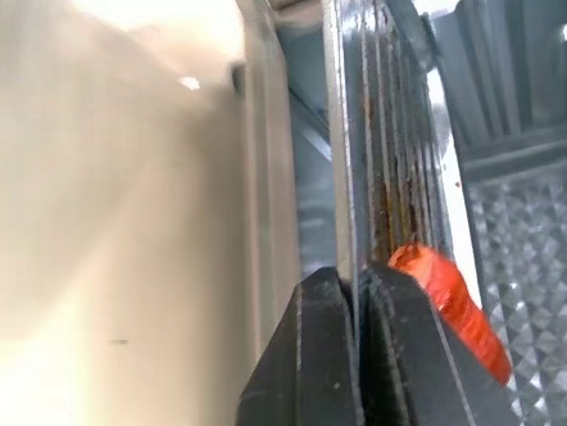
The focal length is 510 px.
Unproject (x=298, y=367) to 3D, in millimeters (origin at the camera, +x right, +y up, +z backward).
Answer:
(2, -20, -64)

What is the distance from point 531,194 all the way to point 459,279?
0.250 meters

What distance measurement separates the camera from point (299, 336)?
0.068m

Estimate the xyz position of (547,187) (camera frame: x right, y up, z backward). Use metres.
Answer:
(0.174, 0.017, -0.326)

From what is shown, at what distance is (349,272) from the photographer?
0.080 metres

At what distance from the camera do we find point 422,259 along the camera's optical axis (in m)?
0.102

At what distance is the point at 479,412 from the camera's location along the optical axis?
0.186 feet

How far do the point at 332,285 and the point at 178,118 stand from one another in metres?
0.183

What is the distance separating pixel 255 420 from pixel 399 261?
54 mm

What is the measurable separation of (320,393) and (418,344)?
0.048 ft

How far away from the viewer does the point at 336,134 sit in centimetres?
9.5

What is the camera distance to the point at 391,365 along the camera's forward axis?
0.063 meters

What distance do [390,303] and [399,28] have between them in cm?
14.9

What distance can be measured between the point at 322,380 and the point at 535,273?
0.962 ft

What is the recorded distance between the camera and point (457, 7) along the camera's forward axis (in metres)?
0.216

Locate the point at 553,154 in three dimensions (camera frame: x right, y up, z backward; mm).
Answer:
(179, 39, -327)

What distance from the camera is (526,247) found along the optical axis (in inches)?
12.43

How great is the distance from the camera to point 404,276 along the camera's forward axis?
0.079 meters
